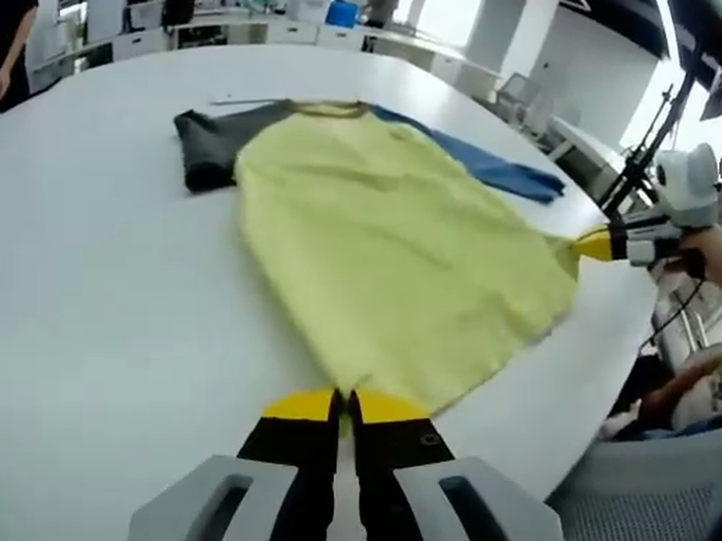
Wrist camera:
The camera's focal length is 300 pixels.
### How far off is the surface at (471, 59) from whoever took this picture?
~312.5 cm.

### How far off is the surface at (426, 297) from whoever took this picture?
~21.0 cm.

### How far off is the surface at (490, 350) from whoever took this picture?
~19.8 cm.

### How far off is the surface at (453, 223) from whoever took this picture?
~27.5 cm.

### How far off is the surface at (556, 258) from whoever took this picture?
~28.5 cm.

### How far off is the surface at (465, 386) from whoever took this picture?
~17.7 cm.

